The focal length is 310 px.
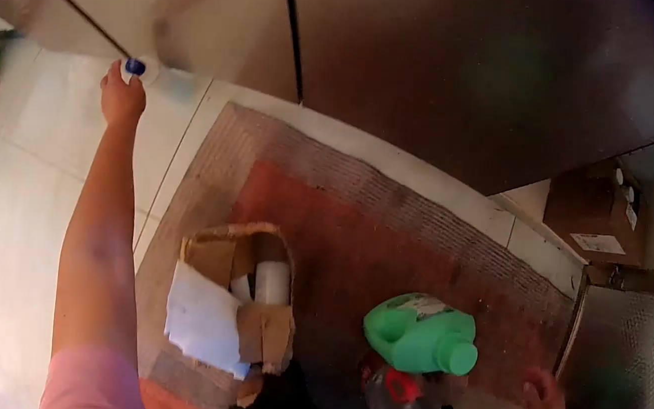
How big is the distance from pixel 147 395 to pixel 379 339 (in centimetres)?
57.3

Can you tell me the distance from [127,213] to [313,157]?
1.317 feet

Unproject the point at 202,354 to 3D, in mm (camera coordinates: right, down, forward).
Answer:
(-185, 235, 407)

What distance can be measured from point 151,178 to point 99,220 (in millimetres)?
397

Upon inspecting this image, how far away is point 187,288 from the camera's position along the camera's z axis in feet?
1.41

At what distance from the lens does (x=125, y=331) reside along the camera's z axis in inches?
8.15

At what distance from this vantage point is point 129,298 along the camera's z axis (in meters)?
0.24

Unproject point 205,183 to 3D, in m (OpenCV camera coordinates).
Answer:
(-0.257, -0.047, 0.620)

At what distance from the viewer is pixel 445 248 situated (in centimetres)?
64.9

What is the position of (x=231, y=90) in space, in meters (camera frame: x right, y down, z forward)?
(-0.209, -0.271, 0.658)

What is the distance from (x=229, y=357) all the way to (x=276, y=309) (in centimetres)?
11.5

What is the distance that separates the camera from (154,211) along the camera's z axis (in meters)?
0.61

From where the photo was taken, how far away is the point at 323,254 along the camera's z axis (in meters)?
0.61

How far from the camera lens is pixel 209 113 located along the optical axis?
647 millimetres

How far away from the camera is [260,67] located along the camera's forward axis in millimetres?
652

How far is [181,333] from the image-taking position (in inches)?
15.40
